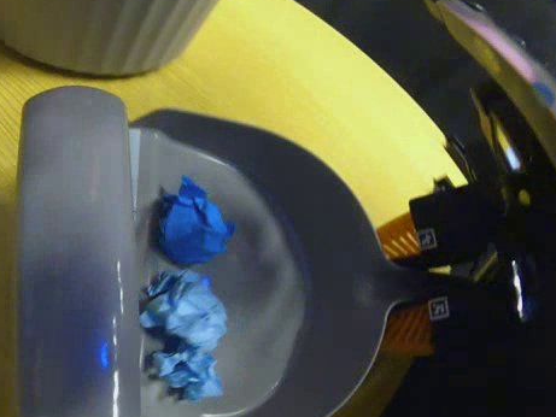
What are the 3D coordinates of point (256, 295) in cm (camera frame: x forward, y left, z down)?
(19.4, 1.0, 5.0)

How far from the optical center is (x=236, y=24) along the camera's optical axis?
305 millimetres

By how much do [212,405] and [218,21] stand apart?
312 mm

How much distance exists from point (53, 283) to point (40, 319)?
1.2 cm

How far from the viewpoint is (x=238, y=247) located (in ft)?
0.65

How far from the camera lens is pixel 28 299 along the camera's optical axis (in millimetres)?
81

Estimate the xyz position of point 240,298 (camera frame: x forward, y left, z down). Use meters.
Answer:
(0.188, 0.017, 0.050)

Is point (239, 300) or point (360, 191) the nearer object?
point (239, 300)

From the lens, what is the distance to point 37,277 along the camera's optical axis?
3.28 inches

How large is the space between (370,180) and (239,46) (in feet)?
0.50

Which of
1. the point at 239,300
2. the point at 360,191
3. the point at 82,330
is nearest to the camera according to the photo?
the point at 82,330

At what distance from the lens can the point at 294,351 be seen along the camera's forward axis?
0.651 ft

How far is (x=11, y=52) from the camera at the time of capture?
174 mm

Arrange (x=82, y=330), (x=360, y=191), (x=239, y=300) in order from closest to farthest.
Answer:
1. (x=82, y=330)
2. (x=239, y=300)
3. (x=360, y=191)

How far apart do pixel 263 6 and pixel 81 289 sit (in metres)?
0.37

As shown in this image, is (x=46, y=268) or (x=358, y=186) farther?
(x=358, y=186)

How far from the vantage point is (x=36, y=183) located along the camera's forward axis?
0.09 metres

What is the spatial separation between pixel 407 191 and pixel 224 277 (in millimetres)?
230

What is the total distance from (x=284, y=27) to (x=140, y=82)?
0.20m

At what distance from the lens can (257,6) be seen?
344mm

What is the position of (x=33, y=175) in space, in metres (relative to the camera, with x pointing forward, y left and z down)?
(0.094, 0.069, -0.013)

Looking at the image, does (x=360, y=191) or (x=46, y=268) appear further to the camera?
(x=360, y=191)

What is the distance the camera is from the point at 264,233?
0.21 metres
